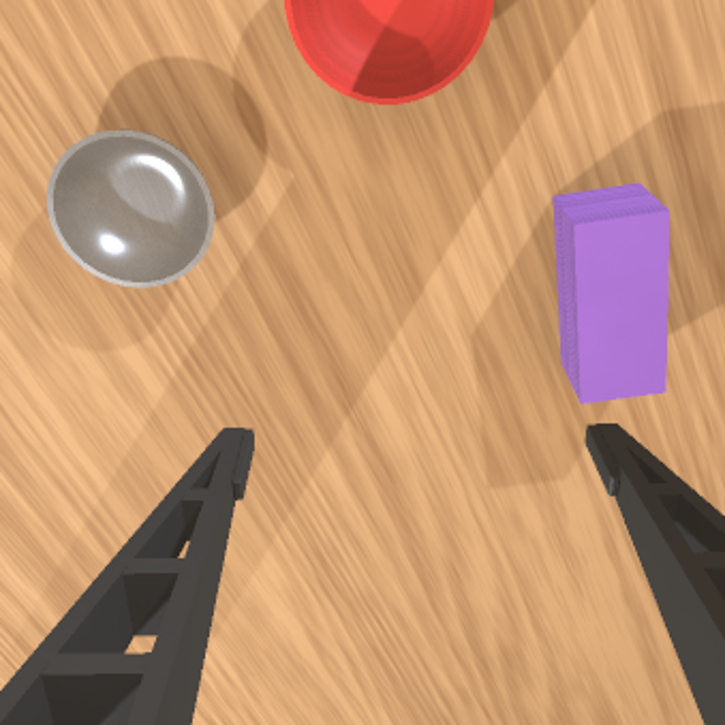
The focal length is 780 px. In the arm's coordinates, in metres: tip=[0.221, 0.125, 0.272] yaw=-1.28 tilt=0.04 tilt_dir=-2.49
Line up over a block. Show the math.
Block: pixel (612, 291)
Spot straight below the gripper: (378, 121)
Error right in the picture ≈ 0.117 m
Error up in the picture ≈ -0.078 m
Picture right, in the arm's axes = (cos(yaw), sin(yaw)) = (cos(-1.28), sin(-1.28)) = (0.287, -0.958)
Picture up, in the arm's axes = (-sin(yaw), cos(yaw)) = (0.958, 0.287)
Move = error right · picture right + error up · picture up = 0.117 · (0.287, -0.958) + (-0.078) · (0.958, 0.287) = (-0.041, -0.134) m
New position = tip + move = (0.221, 0.125) + (-0.041, -0.134) = (0.180, -0.009) m
Length of the move = √((-0.041)² + (-0.134)²) = 0.140 m
Lined up before the move (within 0.02 m)? 0.140 ≥ 0.02, so no
